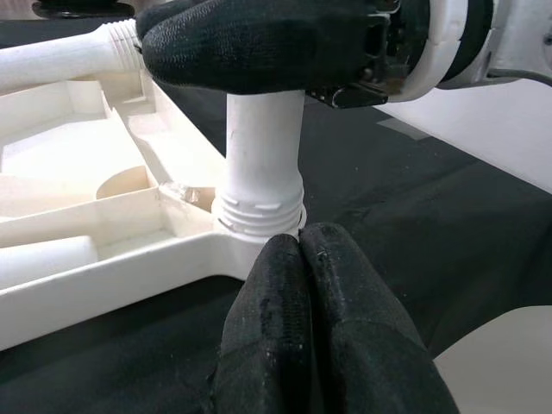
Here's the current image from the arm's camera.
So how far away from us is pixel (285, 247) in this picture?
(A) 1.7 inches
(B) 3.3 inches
B

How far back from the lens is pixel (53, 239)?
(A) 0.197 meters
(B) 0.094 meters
A

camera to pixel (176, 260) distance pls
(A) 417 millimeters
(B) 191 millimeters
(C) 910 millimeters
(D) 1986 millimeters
B

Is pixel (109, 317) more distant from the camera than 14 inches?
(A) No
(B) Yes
A

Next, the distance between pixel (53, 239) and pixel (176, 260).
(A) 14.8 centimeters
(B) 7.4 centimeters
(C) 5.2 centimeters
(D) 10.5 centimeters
B

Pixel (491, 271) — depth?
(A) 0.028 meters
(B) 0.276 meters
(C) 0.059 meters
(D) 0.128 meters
B

